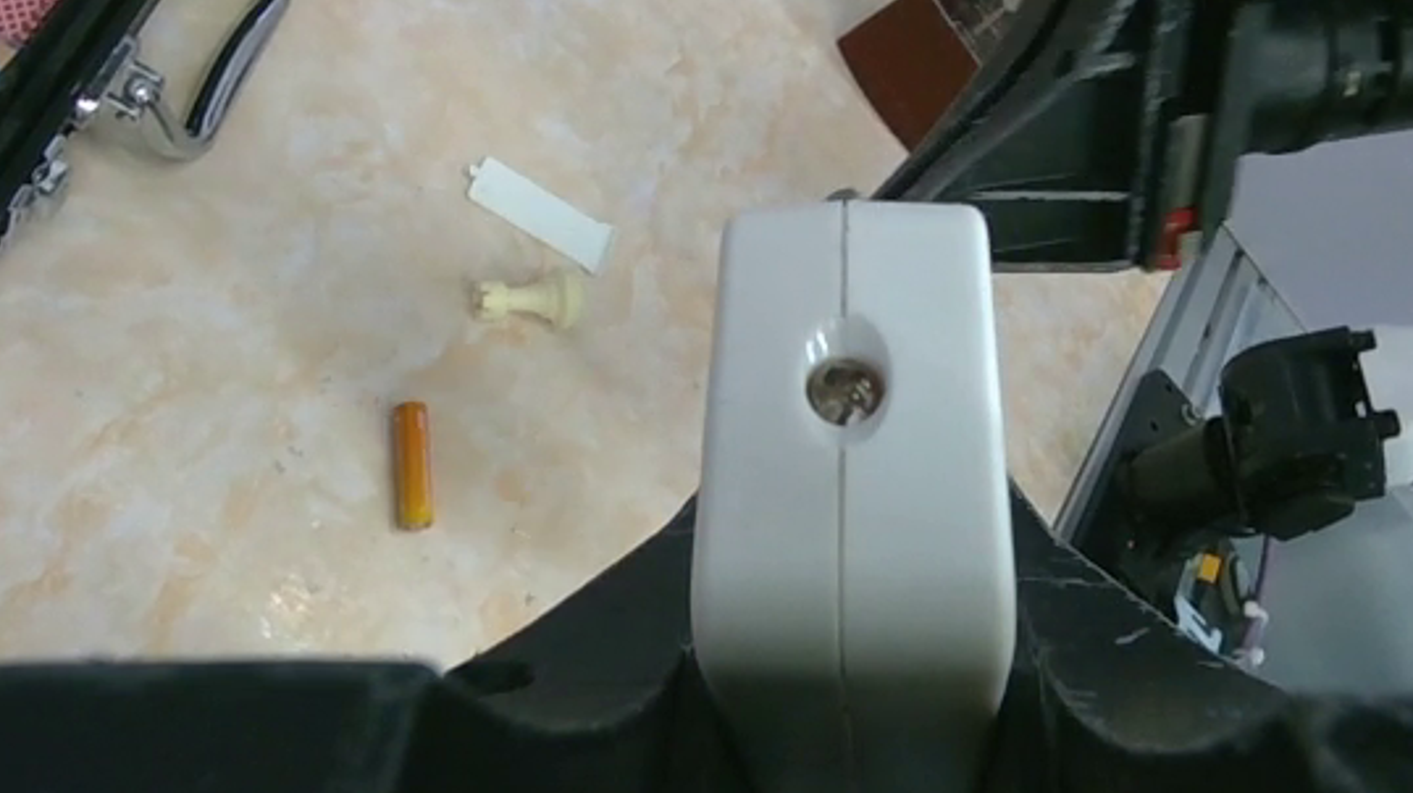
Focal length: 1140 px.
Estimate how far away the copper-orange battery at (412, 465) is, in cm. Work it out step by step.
Actual span ~ 4.3 cm
Opposite edges: (409, 402), (415, 528)
Apparent span = sqrt((415 - 409)**2 + (528 - 402)**2) = 126 px
Distance from the camera = focal length * actual span / apparent span = 1140 * 4.3 / 126 = 38.9 cm
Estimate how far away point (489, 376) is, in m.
0.420
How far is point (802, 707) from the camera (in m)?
0.078
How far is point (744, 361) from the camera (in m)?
0.080
